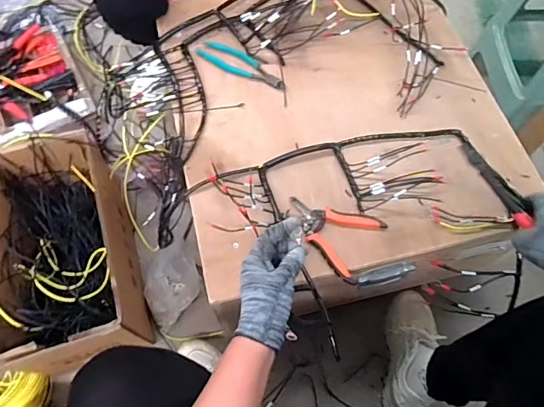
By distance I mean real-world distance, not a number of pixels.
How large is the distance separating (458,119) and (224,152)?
0.44 m

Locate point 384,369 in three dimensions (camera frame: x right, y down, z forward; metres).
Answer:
(0.232, 0.343, 0.902)

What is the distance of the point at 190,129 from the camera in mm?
781

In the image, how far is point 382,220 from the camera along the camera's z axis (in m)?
0.72

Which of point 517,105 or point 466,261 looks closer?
point 466,261

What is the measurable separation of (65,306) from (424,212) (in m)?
0.64

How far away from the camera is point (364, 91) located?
2.752 feet

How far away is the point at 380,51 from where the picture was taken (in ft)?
2.85

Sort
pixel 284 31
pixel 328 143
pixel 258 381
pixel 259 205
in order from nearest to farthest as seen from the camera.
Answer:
1. pixel 258 381
2. pixel 259 205
3. pixel 328 143
4. pixel 284 31

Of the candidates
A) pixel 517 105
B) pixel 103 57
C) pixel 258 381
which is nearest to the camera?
pixel 258 381

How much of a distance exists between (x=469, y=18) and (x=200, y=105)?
39.05 inches

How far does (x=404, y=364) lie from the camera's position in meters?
0.83

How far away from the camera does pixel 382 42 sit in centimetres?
87.6

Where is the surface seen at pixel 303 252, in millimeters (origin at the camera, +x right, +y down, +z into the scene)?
(39, 60, 539)

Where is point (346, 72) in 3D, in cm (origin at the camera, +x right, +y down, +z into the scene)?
(14.7, -25.8, 85.5)

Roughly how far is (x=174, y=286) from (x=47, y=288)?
0.25 m

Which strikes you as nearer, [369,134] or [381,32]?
[369,134]

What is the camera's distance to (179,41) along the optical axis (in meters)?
0.87

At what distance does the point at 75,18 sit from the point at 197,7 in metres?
0.57

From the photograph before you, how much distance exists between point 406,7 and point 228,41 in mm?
346

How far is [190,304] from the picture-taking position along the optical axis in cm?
92.9

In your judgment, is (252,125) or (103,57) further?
(103,57)

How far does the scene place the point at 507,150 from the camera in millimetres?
774
